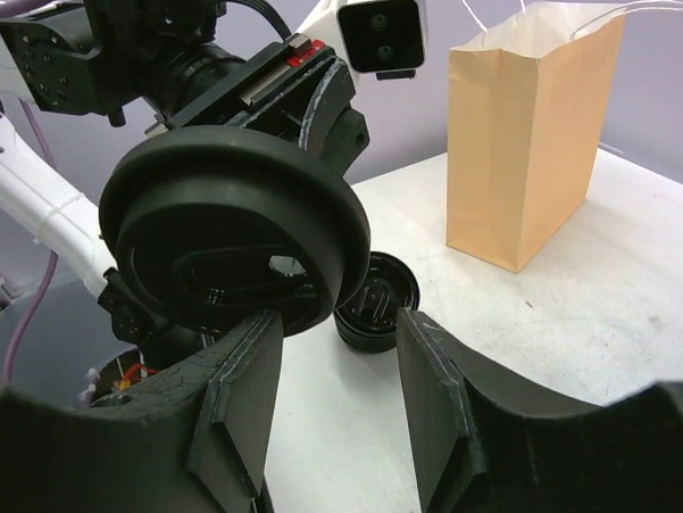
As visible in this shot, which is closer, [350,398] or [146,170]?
[146,170]

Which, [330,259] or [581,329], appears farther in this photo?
[581,329]

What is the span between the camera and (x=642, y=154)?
0.74 m

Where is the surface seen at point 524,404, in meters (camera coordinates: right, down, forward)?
(0.029, 0.023, 0.070)

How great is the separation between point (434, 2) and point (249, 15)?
0.31 m

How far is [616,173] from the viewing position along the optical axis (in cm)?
71.9

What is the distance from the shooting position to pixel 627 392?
1.389 feet

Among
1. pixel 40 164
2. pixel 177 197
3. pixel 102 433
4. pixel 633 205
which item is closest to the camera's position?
pixel 102 433

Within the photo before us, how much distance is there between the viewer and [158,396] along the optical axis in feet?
0.25

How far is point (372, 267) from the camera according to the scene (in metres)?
0.47

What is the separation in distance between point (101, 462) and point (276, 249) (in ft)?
0.28

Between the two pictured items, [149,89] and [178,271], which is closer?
[178,271]

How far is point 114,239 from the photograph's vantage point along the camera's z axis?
0.14 meters

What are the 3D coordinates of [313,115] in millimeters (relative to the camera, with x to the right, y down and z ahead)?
(-13, -64, 201)

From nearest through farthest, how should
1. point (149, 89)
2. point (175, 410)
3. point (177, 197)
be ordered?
point (175, 410) → point (177, 197) → point (149, 89)

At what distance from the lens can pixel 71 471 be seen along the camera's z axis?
42 millimetres

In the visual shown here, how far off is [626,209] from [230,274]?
2.209 ft

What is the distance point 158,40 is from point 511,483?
0.895 feet

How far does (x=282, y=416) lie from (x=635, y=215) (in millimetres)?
555

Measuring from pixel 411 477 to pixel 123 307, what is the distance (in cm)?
31.9

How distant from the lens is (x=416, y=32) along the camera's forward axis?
0.23 metres

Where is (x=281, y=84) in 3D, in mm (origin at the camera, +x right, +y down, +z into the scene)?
(-28, -80, 206)

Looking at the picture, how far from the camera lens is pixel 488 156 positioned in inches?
20.40
